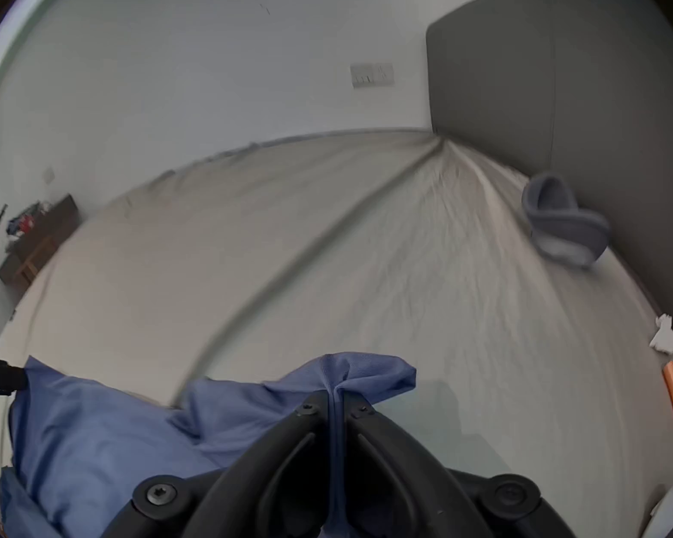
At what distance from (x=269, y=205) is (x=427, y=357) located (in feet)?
1.251

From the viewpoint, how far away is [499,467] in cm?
9.9

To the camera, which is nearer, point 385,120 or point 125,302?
point 125,302

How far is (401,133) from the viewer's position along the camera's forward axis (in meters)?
0.870

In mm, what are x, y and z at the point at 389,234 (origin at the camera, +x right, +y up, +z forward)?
(67, 45, 308)

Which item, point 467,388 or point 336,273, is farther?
point 336,273

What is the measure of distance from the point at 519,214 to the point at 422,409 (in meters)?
0.342

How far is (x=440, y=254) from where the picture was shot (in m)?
0.266

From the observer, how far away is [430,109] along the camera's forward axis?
879mm

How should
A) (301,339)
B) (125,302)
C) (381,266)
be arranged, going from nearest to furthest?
(301,339) → (381,266) → (125,302)

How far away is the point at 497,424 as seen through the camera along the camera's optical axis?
0.402 ft

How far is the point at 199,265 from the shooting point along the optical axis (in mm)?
325

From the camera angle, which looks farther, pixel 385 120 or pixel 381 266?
pixel 385 120

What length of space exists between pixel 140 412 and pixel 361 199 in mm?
411

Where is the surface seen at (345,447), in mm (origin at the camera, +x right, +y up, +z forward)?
(3, -65, 73)

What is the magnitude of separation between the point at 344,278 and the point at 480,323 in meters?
0.143

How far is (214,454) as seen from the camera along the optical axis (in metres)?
0.119

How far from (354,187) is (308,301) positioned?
28.3 cm

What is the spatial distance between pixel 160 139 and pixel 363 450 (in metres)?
1.443

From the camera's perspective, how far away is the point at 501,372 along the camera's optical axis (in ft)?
0.495

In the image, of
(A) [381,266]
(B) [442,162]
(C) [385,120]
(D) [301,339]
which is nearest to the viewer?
(D) [301,339]

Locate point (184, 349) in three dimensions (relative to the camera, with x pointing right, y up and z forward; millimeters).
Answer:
(-158, -80, 211)

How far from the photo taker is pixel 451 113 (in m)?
0.708
